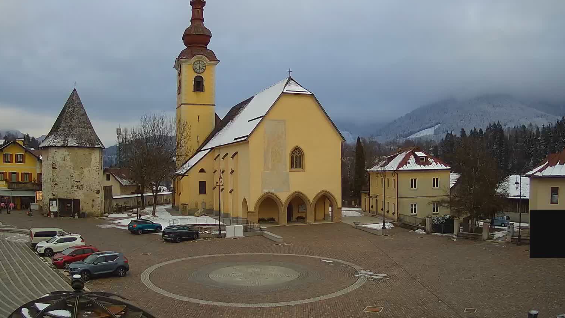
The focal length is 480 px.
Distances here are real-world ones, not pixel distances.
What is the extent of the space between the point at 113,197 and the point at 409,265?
46714 mm

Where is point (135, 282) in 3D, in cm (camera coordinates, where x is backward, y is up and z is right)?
(-2003, -510, -611)

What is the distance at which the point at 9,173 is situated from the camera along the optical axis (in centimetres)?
5307

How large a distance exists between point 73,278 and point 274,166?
32.6 m

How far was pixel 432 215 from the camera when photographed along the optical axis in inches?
1857

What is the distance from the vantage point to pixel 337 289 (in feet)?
62.9

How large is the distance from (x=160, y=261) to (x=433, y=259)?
14.0 metres

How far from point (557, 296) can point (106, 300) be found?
1612cm

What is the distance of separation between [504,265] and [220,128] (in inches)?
1438

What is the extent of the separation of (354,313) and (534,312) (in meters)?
5.29

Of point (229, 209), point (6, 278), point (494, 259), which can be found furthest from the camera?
point (229, 209)

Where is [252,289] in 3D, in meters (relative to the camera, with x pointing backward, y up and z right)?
(-19.19, -5.16, -1.19)

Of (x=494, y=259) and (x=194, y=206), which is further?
(x=194, y=206)

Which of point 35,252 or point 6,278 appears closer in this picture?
point 6,278

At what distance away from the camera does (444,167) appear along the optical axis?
160 ft

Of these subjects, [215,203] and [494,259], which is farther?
[215,203]

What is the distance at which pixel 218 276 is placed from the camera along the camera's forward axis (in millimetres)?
21237

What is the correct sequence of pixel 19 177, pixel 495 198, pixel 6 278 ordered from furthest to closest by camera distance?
pixel 19 177, pixel 495 198, pixel 6 278

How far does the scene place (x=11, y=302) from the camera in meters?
16.1

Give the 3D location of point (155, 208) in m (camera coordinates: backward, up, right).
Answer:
(-48.23, -4.94, -12.77)

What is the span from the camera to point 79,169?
149ft

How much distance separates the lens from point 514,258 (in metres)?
25.1

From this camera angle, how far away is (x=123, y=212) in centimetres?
5184
